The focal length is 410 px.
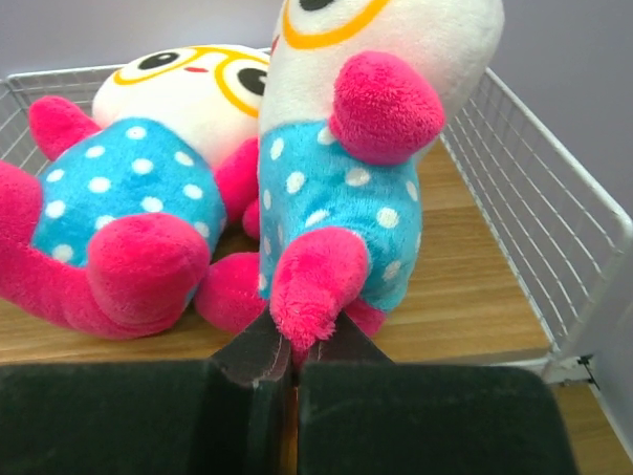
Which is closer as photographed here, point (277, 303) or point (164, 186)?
point (277, 303)

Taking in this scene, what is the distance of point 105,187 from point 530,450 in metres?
0.168

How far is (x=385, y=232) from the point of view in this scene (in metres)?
0.114

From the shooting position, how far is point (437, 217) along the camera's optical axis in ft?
0.769

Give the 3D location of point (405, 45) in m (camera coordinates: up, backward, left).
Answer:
(0.052, -0.110, -0.024)

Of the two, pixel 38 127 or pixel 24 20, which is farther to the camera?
pixel 24 20

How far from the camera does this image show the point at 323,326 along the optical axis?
3.62 inches

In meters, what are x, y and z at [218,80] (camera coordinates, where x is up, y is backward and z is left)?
(0.080, -0.208, 0.049)

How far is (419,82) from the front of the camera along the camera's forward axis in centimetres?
10.3

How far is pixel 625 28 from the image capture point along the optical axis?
29.9cm

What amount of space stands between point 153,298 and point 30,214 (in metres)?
0.061

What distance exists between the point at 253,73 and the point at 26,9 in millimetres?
193

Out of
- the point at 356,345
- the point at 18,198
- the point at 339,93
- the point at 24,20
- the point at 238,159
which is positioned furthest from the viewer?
the point at 24,20

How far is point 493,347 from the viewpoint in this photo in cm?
17.4

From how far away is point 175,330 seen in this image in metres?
0.192

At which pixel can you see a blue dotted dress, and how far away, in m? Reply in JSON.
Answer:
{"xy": [355, 170], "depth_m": 0.117}

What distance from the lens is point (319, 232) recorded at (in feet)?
0.350

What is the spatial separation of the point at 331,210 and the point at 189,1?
24.2 centimetres
